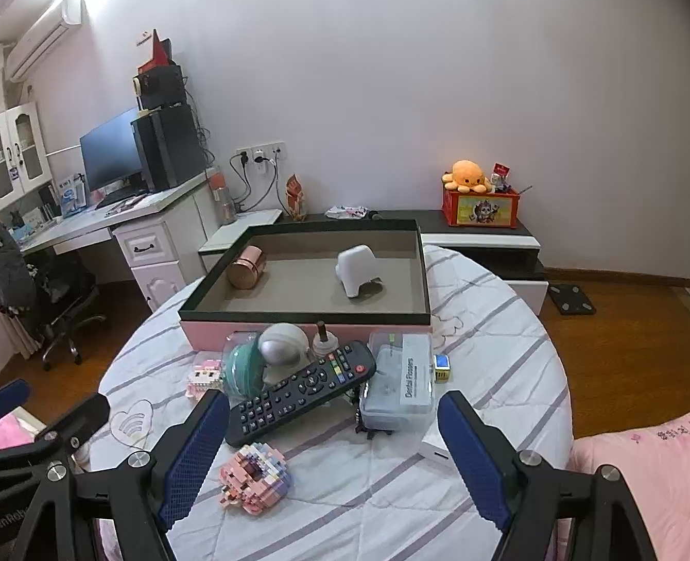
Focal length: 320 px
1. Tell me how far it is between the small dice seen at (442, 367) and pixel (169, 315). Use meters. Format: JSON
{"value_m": 0.384}
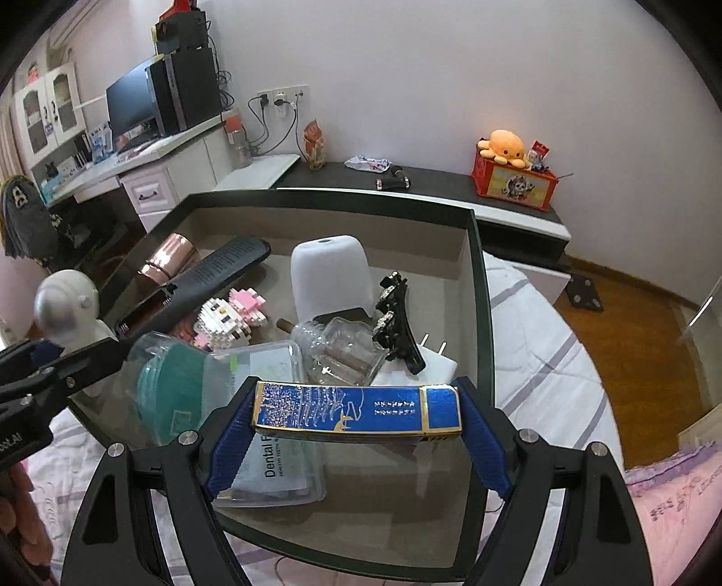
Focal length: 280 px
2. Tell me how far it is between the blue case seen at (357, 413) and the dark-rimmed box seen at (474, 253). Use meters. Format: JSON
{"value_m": 0.137}
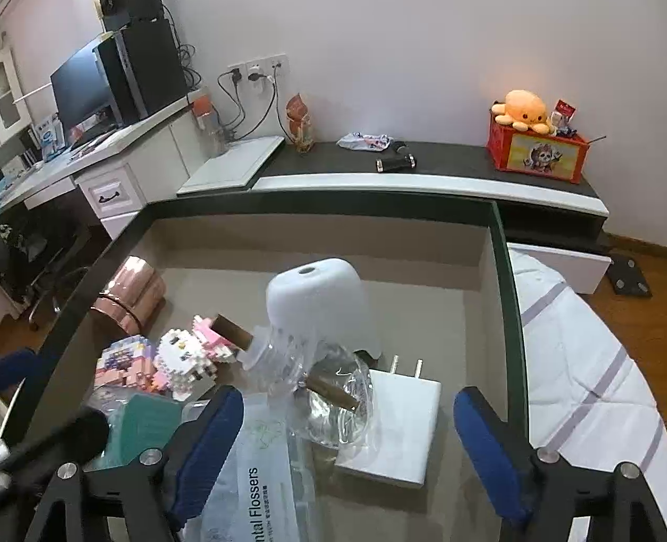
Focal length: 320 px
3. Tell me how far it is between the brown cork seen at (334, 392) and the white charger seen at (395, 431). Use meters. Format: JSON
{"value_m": 0.032}
